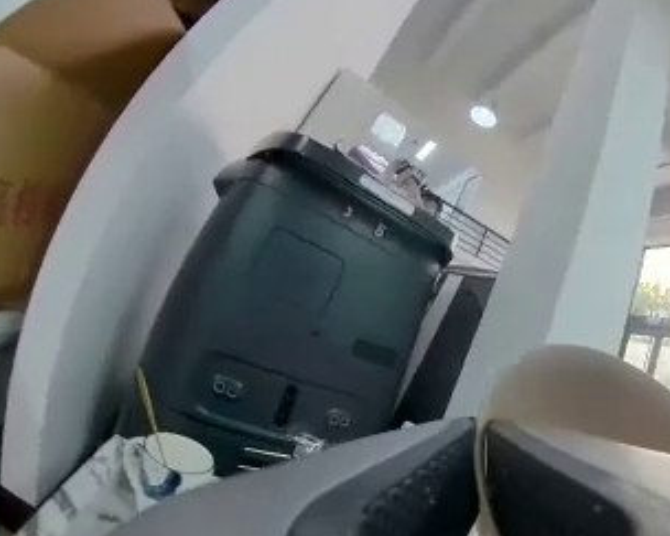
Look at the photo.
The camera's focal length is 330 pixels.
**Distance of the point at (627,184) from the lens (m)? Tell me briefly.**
Roughly 0.510 metres from the viewpoint.

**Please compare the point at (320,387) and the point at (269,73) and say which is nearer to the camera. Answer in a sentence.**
The point at (320,387) is closer.

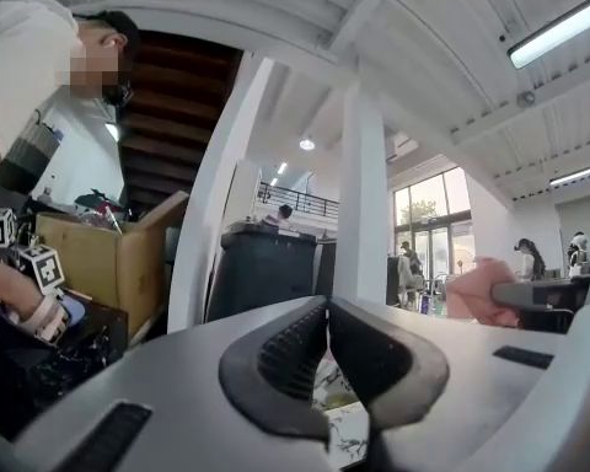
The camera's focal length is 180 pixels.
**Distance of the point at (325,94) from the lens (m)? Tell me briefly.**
Roughly 3.907 metres from the viewpoint.

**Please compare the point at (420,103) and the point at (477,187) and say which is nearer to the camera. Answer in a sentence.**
The point at (420,103) is closer.

